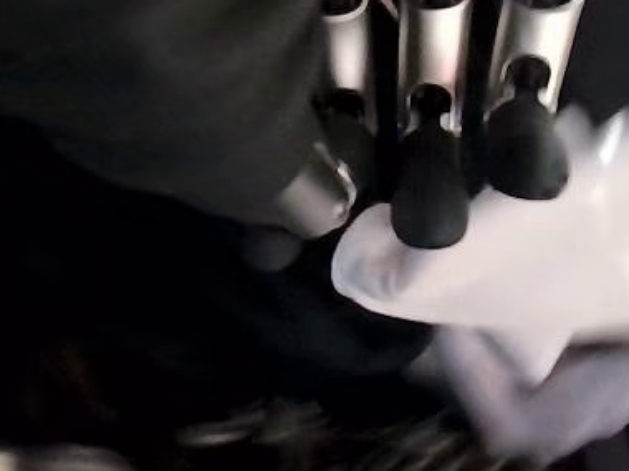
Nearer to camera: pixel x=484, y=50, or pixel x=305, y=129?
pixel x=305, y=129

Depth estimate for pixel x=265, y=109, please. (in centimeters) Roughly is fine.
7 cm

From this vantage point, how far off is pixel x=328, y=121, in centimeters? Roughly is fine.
11 cm

